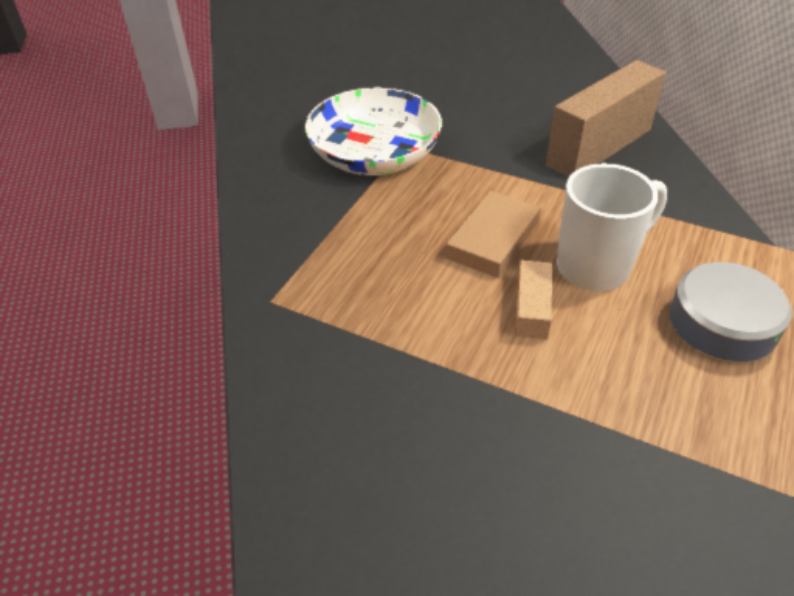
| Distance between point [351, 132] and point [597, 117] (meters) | 0.263 m |
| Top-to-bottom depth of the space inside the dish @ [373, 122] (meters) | 0.026 m |
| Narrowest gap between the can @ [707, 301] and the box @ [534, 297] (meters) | 0.098 m |
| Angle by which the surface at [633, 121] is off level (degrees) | 90 deg |
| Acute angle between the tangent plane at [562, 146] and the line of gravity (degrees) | 0 deg |
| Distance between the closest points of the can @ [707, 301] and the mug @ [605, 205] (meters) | 0.040 m |
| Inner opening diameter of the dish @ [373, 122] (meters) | 0.139 m |
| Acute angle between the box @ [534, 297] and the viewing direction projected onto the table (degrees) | 10 deg |
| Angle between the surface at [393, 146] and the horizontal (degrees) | 0 deg |
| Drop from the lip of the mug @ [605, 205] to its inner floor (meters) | 0.081 m |
